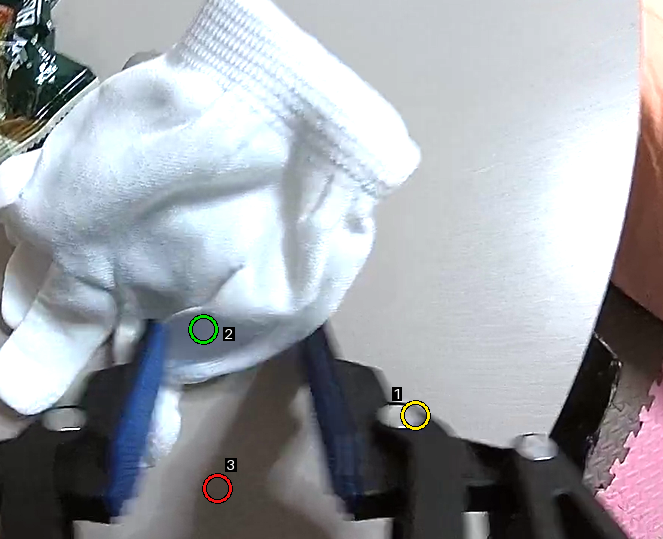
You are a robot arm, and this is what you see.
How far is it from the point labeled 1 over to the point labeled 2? 5.6 centimetres.
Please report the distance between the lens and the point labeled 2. 11.2 centimetres.
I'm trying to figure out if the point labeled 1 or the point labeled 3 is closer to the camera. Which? The point labeled 1.
